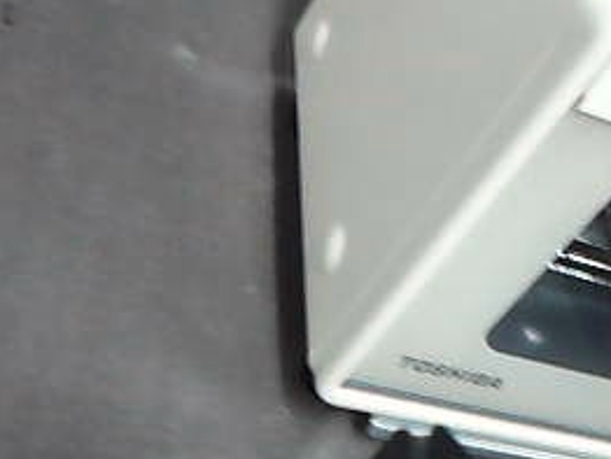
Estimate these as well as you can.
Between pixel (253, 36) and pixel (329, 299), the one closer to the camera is pixel (329, 299).
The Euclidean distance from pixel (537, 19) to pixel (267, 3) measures 303 mm.
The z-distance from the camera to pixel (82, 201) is 420 mm.
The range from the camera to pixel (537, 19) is 283 mm.
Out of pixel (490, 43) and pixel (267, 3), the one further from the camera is pixel (267, 3).
